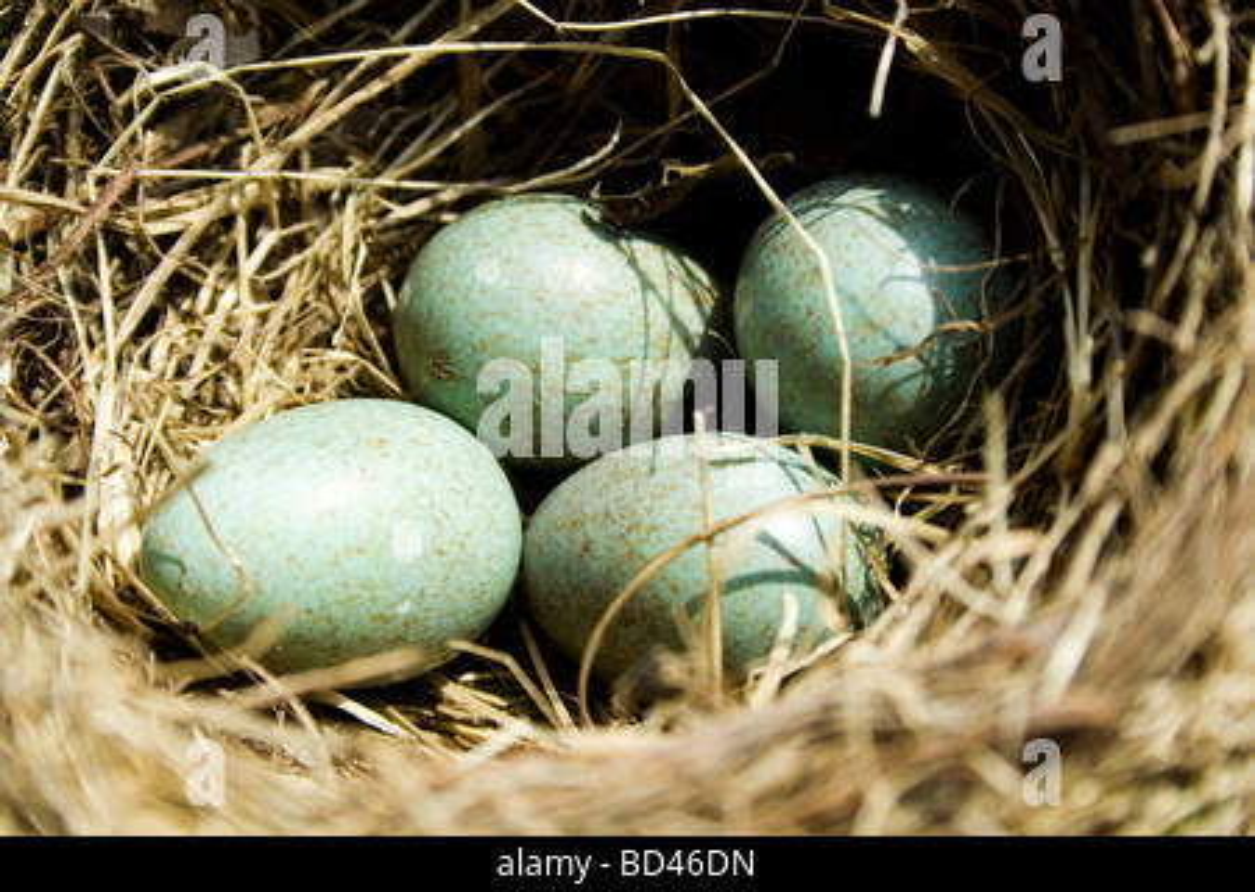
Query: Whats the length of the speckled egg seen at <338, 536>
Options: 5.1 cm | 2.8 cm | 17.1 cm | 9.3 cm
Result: 2.8 cm
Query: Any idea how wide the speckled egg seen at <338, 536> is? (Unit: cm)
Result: 1.9 cm
